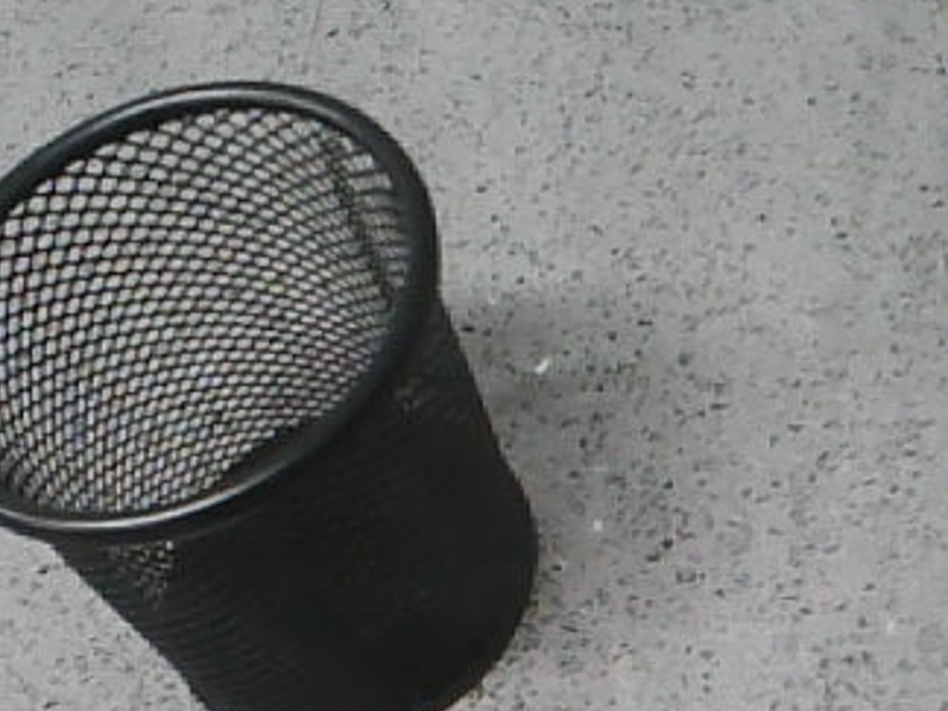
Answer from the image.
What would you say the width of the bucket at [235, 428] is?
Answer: The true width of the bucket at [235, 428] is 8.2 cm.
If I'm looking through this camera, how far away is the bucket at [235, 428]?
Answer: From the viewpoint of this photo, the bucket at [235, 428] is 31.2 cm away.
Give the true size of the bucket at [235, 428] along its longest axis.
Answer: End to end, the bucket at [235, 428] spans about 12.3 cm.
